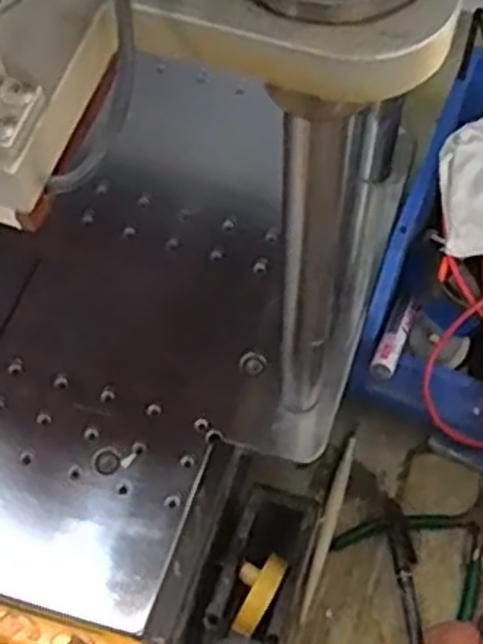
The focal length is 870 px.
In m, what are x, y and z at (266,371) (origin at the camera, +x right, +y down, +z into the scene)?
(0.016, 0.032, 0.545)

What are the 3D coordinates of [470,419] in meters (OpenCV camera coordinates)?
(0.151, 0.065, 0.558)

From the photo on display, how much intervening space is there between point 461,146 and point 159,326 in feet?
0.72

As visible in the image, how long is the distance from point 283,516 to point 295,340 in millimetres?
153

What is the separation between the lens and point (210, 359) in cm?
54.4

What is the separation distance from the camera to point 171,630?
47.2cm

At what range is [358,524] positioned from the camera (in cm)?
56.8

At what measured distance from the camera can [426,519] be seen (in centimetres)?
57.6

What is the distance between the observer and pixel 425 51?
9.12 inches

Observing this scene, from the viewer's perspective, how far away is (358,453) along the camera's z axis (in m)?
0.59

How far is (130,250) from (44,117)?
362 mm

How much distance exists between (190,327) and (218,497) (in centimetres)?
11.3

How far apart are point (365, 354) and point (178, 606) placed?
0.20m

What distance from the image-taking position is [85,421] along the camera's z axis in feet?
1.73

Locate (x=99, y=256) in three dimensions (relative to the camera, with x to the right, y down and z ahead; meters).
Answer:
(-0.091, -0.042, 0.579)

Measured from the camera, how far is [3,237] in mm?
570

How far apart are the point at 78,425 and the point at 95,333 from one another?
0.06m

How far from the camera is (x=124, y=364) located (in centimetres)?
54.4
